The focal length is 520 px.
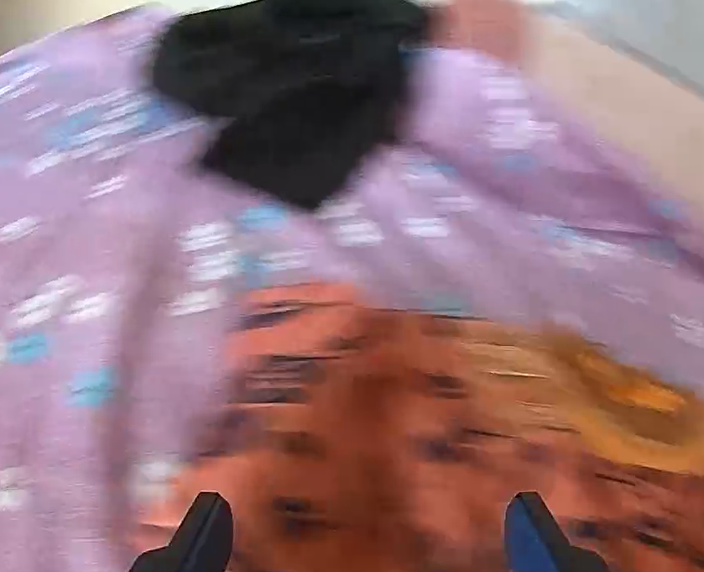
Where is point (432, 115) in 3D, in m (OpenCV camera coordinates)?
(0.083, -0.183, 0.524)

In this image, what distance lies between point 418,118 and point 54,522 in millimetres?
488

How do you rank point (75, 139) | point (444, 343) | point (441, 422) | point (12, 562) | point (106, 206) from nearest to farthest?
point (12, 562) → point (441, 422) → point (444, 343) → point (106, 206) → point (75, 139)

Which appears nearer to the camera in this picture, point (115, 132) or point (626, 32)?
point (115, 132)

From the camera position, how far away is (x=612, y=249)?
0.48 metres

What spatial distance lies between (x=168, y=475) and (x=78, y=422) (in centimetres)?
5.5

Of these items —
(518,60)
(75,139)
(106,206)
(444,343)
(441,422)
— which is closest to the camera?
(441,422)

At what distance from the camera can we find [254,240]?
36.1 centimetres

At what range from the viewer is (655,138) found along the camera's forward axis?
0.50 metres

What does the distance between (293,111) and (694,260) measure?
1.532ft

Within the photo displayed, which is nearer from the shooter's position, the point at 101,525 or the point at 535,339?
the point at 101,525

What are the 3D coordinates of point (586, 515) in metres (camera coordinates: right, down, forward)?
(0.122, 0.114, 0.226)

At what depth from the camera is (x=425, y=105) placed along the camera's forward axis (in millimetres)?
527

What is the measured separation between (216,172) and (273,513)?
29.5cm

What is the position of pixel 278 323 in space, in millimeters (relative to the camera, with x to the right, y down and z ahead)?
(-39, 19, 269)

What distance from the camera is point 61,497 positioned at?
188 millimetres

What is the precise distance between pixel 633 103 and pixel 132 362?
1.840 feet

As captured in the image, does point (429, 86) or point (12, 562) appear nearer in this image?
point (12, 562)

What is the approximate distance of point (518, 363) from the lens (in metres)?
0.31

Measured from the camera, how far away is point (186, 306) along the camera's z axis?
0.30m

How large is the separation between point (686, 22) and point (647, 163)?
0.26 m

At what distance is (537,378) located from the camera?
30.9cm

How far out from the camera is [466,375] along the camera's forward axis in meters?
0.29
